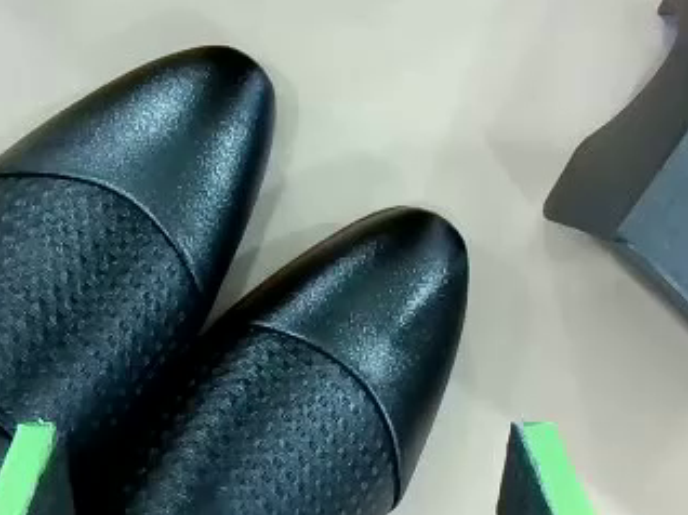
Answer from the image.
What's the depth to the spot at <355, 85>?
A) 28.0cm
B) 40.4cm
A

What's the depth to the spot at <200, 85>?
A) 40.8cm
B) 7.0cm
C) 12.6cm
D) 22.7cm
D

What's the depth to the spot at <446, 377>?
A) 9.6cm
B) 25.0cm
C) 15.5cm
B

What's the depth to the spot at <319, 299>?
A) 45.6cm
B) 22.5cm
B

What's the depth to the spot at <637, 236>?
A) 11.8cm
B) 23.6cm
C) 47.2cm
B

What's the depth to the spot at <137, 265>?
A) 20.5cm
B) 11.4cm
A

